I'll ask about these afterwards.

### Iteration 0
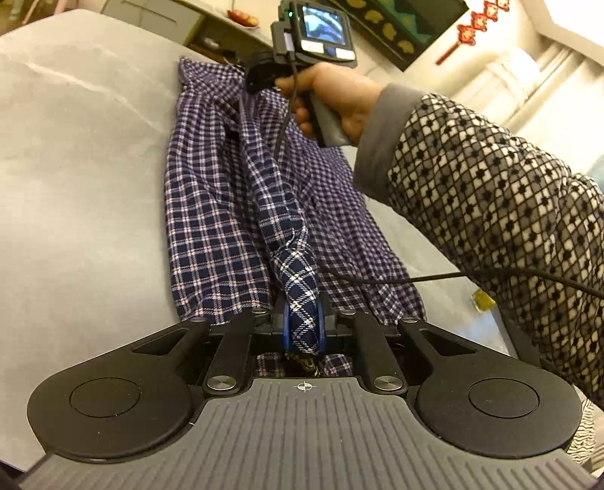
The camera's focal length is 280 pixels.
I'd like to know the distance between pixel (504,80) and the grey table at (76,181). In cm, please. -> 236.7 centimetres
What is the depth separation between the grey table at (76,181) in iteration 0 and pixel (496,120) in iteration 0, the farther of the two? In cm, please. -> 149.7 centimetres

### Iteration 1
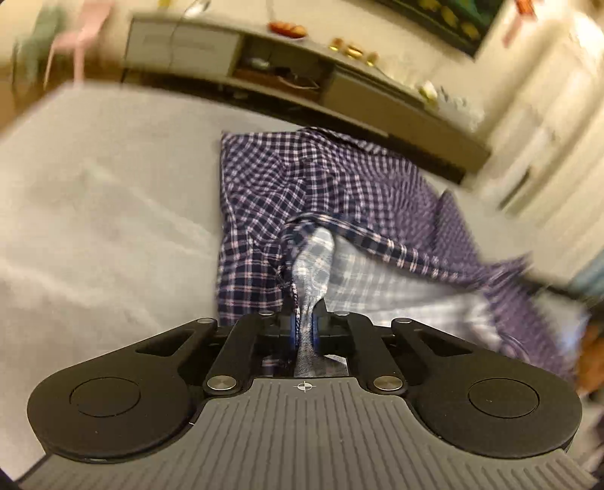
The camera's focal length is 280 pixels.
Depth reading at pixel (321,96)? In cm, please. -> 132.6 centimetres
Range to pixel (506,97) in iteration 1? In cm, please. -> 149.1 centimetres
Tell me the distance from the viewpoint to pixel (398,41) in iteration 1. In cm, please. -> 134.2 centimetres
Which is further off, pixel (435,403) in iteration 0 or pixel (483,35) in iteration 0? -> pixel (483,35) in iteration 0
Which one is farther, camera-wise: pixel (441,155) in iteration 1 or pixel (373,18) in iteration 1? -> pixel (441,155) in iteration 1
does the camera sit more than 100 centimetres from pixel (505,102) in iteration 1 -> yep
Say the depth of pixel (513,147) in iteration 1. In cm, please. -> 142.6 centimetres
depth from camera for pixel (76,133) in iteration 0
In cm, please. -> 18.5 centimetres
